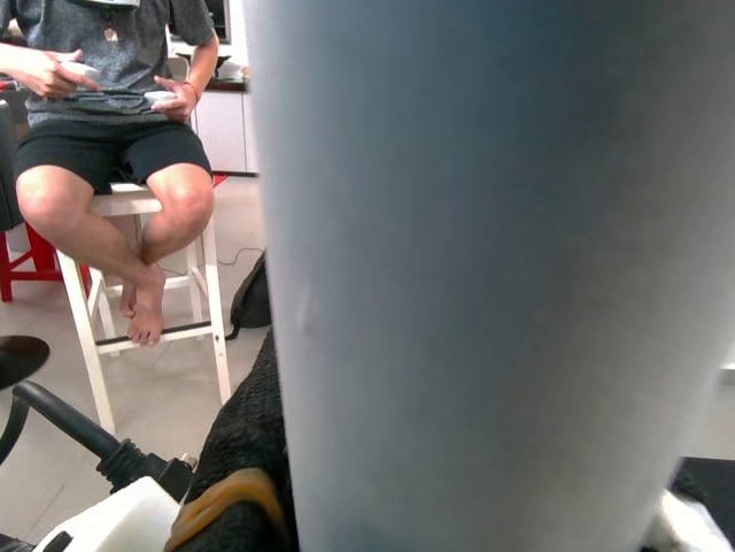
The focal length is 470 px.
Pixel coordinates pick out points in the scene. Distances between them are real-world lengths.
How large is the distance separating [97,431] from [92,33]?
1108 mm

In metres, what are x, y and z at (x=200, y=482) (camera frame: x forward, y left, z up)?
(0.064, 0.024, -0.029)

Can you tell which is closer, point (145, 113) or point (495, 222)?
point (495, 222)

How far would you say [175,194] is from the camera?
99.8 centimetres

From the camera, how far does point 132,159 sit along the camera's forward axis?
3.378ft

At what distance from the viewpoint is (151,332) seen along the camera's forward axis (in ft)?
3.95

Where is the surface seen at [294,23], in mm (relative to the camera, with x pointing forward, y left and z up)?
(45, 8, 25)

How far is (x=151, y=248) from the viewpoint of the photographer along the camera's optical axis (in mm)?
1096

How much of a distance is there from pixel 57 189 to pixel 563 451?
102.7 centimetres

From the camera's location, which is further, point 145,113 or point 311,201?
point 145,113

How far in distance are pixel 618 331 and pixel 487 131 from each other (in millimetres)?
24

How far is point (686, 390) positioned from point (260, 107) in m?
0.06

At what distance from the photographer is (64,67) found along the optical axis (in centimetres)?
83.3

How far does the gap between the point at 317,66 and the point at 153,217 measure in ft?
3.66

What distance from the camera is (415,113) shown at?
1.65 inches

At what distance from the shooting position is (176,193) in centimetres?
99.8

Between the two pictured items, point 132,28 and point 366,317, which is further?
point 132,28

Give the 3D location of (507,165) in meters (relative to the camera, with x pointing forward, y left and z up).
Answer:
(0.041, -0.012, 0.010)

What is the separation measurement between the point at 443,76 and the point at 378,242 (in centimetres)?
1.7

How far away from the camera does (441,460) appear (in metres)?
0.05

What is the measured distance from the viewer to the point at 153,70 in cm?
106.0
